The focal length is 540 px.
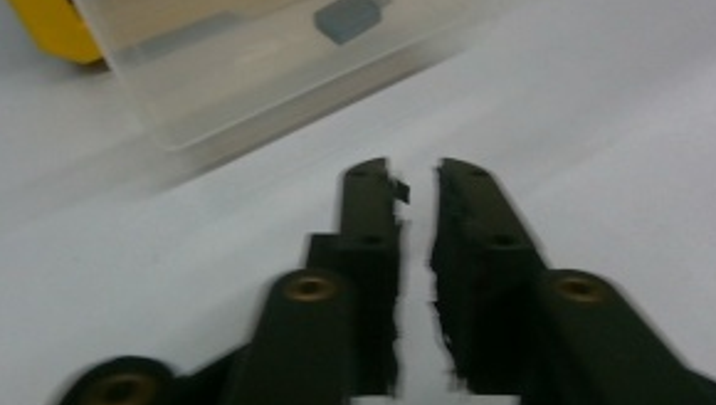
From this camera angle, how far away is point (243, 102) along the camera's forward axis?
0.543 ft

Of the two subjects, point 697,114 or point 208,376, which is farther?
point 697,114

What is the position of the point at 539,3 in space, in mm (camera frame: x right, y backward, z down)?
(77, -223, -84)

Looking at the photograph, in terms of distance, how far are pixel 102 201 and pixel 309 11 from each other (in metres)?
0.092

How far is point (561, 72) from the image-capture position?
0.651ft

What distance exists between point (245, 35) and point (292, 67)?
0.024 metres

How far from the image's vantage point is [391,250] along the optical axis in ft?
0.262

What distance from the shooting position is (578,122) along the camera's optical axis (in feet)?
0.604

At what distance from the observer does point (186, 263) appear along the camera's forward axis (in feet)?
0.525

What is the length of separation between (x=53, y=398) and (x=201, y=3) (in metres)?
0.107

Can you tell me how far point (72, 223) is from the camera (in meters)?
0.170

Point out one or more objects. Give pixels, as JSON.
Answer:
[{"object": "clear drawer", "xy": [262, 3]}]

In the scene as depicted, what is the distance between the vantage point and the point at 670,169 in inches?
6.74

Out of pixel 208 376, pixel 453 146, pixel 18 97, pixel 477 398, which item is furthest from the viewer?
pixel 18 97

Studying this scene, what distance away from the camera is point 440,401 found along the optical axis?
0.441 feet

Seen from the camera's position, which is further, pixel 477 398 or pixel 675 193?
pixel 675 193

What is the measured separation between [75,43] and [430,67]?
0.430ft

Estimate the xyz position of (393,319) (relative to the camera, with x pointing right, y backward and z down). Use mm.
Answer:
(5, -82, 18)
